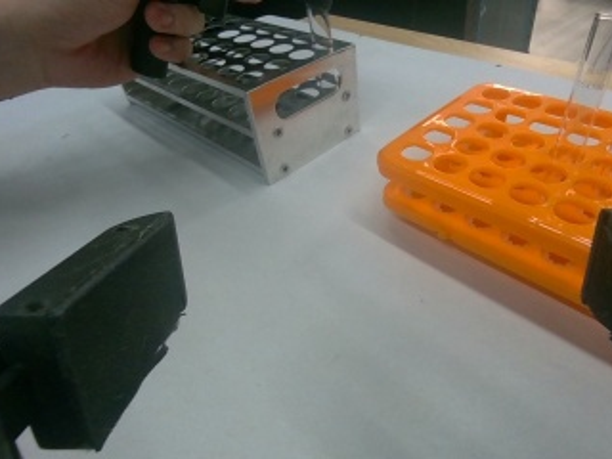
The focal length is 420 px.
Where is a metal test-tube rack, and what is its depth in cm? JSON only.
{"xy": [262, 90], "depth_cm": 26.9}
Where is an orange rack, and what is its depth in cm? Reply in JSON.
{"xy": [509, 197], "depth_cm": 20.1}
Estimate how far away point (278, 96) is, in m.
0.28
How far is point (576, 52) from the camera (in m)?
2.18
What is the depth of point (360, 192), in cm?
29.5
